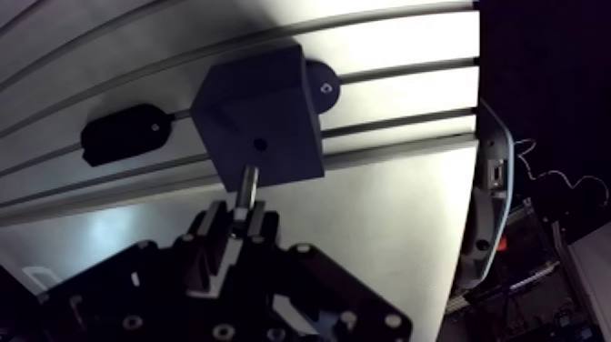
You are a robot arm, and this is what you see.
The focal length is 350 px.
Relative to the camera, is pixel (515, 40) nearer than pixel (475, 75)?
Answer:
nope
Which has more distance from the camera: pixel (52, 68) or pixel (202, 115)?
Answer:
pixel (52, 68)
Estimate the camera's range to pixel (160, 65). Spell it out.
Answer:
ten inches
Is pixel (294, 170) nearer to the camera than pixel (225, 241), or the other way round?
Answer:
pixel (225, 241)
What's the spatial distance between pixel (202, 115) and pixel (475, 75)? Spell it out.
Answer:
nine inches
